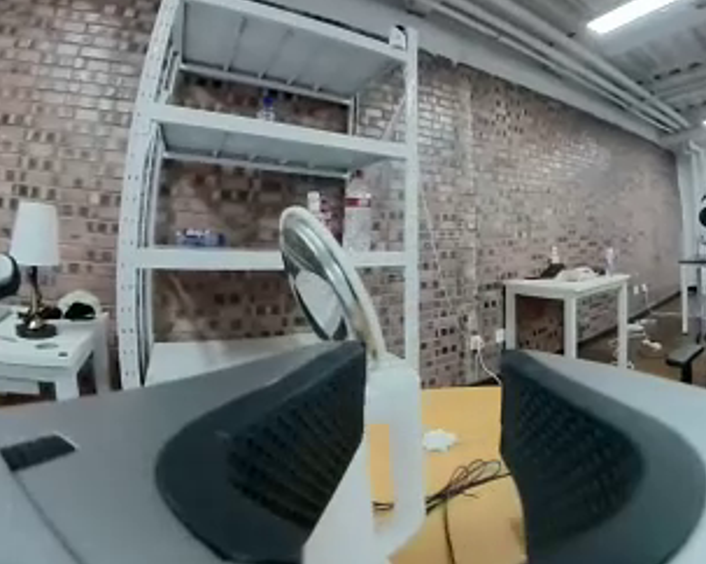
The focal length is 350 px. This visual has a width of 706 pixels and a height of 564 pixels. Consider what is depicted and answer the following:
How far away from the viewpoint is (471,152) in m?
2.160

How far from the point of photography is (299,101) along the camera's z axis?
168.6 centimetres

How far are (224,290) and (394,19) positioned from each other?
1868 millimetres

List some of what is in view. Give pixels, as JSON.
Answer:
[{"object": "teapot", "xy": [357, 516]}]

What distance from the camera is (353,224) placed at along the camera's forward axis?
1.388 meters

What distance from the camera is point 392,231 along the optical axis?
201.1 centimetres

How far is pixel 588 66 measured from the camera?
2.162 m

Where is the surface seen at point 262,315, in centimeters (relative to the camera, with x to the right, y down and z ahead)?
(-43.5, 16.8, 177.1)

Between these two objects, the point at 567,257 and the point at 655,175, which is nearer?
the point at 567,257

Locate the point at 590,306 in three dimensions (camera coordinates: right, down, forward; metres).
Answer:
(2.117, 0.336, 2.806)

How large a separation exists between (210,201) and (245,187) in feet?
0.575

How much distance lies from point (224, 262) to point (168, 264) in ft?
0.516

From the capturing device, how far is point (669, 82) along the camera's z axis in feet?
8.102

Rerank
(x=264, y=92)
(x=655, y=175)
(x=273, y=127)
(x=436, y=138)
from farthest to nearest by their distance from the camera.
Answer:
(x=655, y=175), (x=436, y=138), (x=264, y=92), (x=273, y=127)

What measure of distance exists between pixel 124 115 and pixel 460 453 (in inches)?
70.00

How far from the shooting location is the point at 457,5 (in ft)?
5.280

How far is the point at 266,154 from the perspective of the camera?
1497 mm

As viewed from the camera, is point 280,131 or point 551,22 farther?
point 551,22
